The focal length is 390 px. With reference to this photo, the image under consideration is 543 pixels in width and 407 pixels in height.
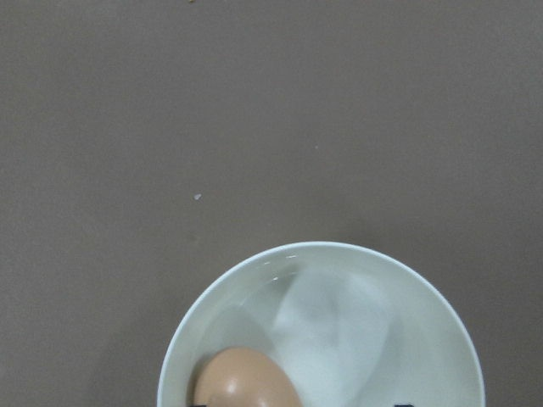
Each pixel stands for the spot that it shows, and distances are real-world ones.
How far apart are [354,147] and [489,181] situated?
0.230ft

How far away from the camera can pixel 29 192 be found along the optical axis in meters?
0.19

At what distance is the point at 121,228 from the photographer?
0.19 meters

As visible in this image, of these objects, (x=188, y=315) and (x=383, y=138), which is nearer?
(x=188, y=315)

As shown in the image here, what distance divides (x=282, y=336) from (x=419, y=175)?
0.10m

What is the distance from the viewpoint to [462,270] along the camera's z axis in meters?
0.20

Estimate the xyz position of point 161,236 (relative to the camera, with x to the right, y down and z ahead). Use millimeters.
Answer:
(-54, 15, 193)

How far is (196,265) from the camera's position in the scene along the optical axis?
193 millimetres

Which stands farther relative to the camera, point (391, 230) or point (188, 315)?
point (391, 230)

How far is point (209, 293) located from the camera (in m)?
0.16

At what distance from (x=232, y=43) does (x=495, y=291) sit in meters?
0.18

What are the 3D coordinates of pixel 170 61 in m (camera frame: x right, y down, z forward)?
(-0.051, -0.072, 0.198)

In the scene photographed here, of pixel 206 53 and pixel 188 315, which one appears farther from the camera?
pixel 206 53

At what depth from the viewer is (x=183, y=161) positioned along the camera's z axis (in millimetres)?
195

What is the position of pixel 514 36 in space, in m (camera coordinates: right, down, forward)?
(0.125, -0.088, 0.203)

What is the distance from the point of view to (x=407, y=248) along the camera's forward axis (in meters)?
0.20

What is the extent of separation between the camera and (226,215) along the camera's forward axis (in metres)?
0.19

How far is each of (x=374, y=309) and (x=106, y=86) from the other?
0.560 ft

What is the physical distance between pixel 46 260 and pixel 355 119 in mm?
167

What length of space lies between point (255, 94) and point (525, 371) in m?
0.19

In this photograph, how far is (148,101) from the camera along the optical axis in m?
0.20
